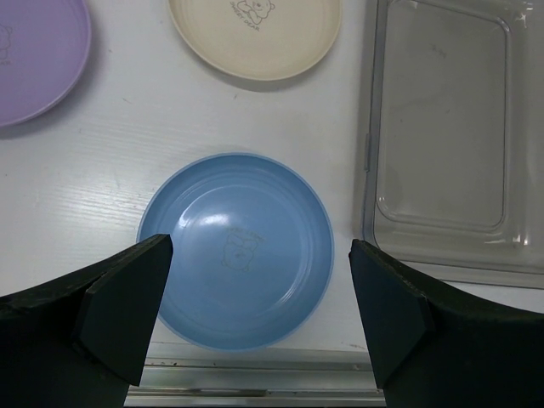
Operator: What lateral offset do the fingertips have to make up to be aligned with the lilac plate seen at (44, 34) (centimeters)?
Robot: The lateral shift required before the jaws line up with the lilac plate seen at (44, 34) is 23 cm left.
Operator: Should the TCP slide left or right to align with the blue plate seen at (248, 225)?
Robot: Relative to my fingers, the blue plate seen at (248, 225) is on my left.
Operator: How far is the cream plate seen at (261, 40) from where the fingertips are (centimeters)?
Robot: The cream plate seen at (261, 40) sits 31 cm from the gripper's fingertips.
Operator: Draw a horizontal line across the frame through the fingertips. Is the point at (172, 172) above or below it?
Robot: The point at (172, 172) appears above the fingertips in the frame.
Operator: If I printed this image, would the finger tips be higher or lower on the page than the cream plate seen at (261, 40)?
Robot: The finger tips are lower in the image.
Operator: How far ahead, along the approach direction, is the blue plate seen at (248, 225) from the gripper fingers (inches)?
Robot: The remaining forward travel before the fingers are even with the blue plate seen at (248, 225) is 5 in.
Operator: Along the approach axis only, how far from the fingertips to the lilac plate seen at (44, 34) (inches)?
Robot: The axial distance from the jaws to the lilac plate seen at (44, 34) is 10 in.
